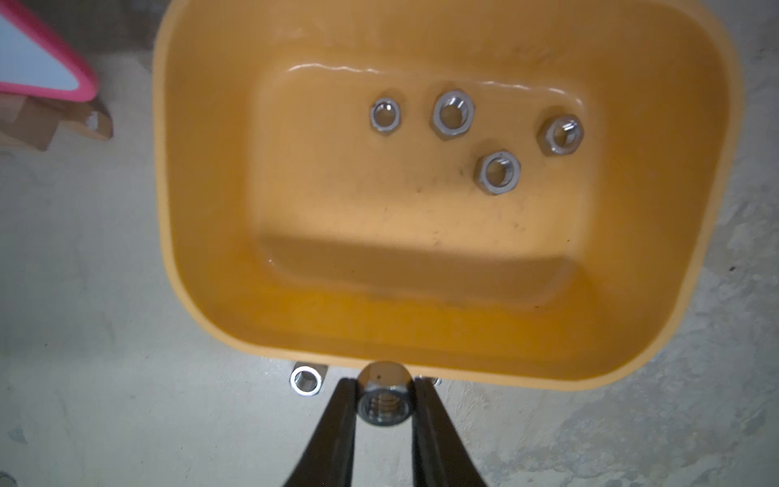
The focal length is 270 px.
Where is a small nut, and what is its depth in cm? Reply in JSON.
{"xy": [561, 134], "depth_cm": 17.3}
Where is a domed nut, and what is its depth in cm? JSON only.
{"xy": [385, 382], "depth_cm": 8.6}
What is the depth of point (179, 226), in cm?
14.1
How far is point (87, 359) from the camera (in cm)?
22.2
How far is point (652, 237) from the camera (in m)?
0.14
